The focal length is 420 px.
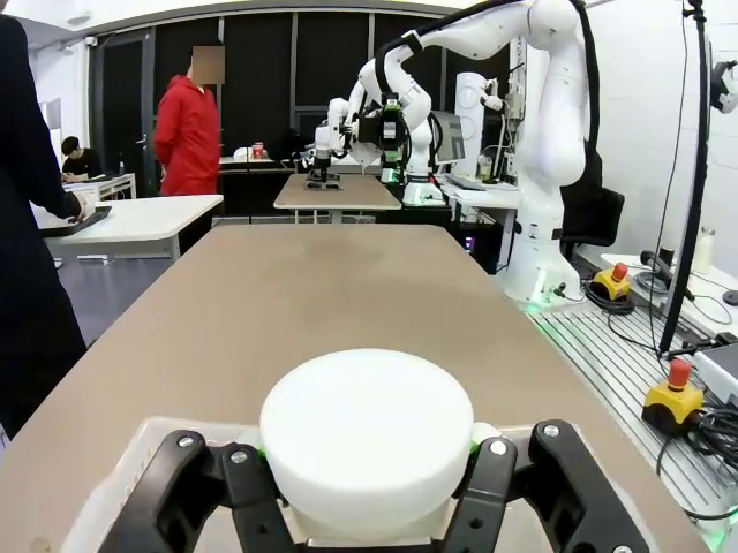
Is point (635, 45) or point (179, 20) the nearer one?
point (635, 45)

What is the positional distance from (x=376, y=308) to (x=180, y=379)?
0.288m

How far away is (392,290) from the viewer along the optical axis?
65.2cm

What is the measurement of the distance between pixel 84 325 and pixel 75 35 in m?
3.637

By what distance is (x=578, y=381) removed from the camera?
16.59 inches

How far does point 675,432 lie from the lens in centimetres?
48.2

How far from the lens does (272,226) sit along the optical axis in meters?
1.022

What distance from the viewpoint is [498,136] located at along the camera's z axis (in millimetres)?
4582

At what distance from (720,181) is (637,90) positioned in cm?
111.2

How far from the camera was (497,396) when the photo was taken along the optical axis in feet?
1.311

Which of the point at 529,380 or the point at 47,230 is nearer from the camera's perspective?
the point at 529,380

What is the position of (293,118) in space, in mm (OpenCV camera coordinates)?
(-797, -1812, 4244)

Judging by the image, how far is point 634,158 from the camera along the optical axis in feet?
9.123

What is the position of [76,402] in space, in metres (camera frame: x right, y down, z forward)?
(-0.297, 0.120, 0.343)

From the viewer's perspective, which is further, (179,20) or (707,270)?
(179,20)

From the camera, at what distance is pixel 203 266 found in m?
0.731

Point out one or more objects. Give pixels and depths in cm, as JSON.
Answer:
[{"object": "white cap", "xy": [366, 427], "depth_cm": 9.4}]

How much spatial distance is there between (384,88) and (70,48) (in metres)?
5.048
